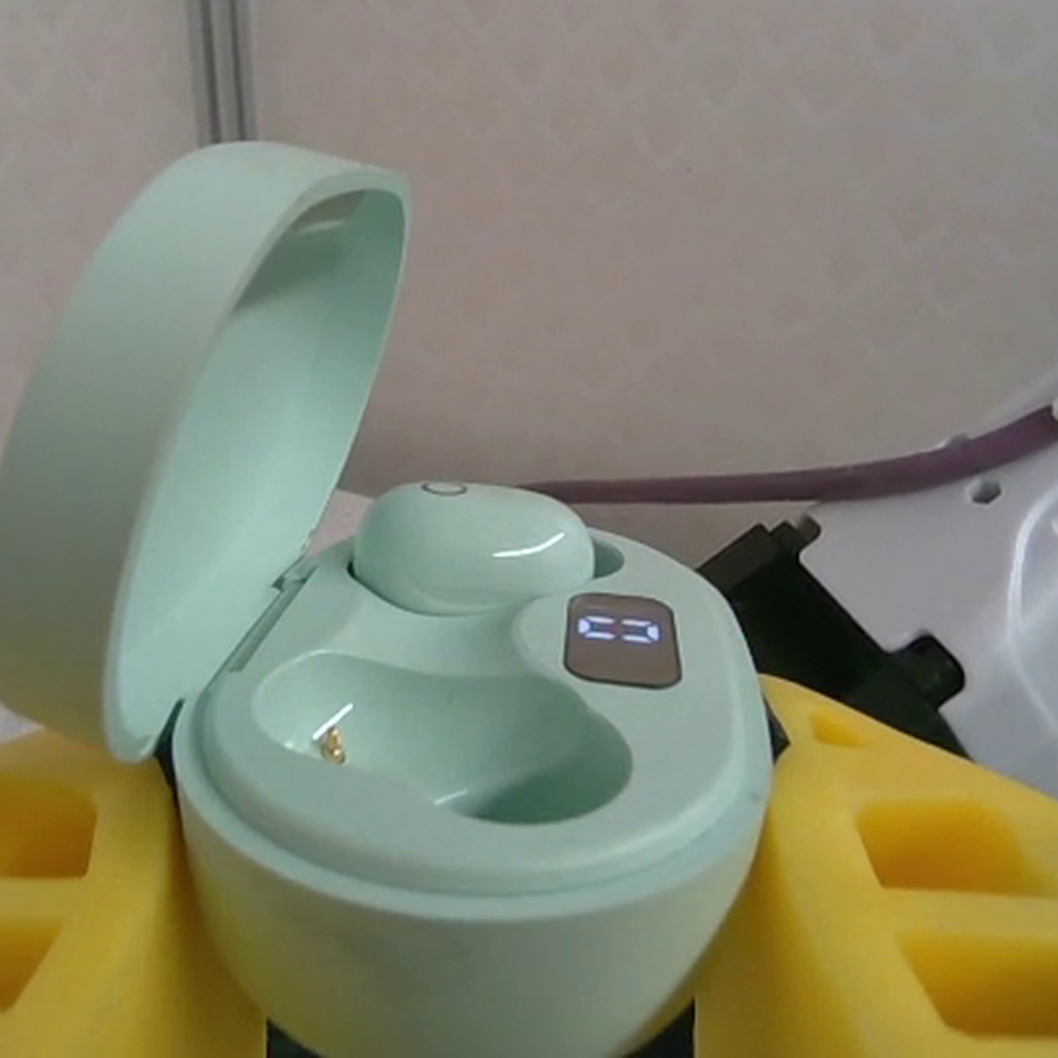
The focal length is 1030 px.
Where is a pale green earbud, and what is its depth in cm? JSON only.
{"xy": [437, 547], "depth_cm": 9.3}
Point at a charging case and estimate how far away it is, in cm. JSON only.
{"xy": [502, 873], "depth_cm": 5.7}
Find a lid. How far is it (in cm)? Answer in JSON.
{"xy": [223, 481], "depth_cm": 9.4}
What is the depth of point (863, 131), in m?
0.648
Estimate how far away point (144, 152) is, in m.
0.754
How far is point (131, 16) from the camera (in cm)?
71.0
